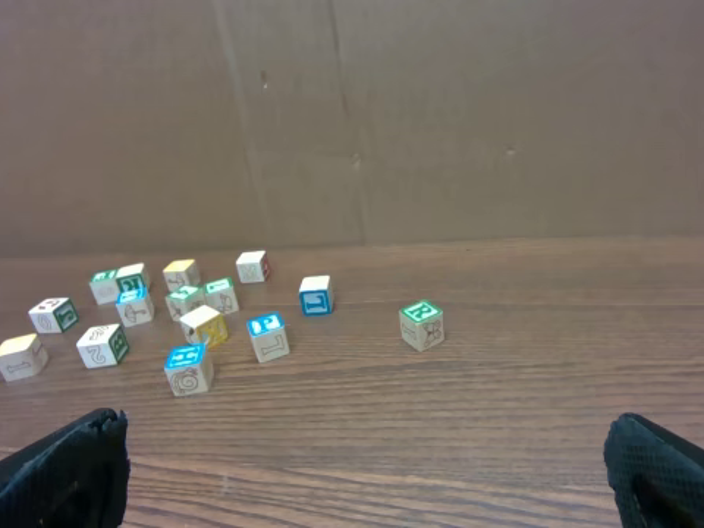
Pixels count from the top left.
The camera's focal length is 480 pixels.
Taking the blue-faced cube at pixel [189, 371] as the reference point, is the green-faced cube at pixel [421, 316] to the right or to the left in the picture?
right
Would the gripper's fingertips stop short of the green-faced cube at pixel [421, 316] on a forward move of 100 mm? Reply YES or NO.
YES
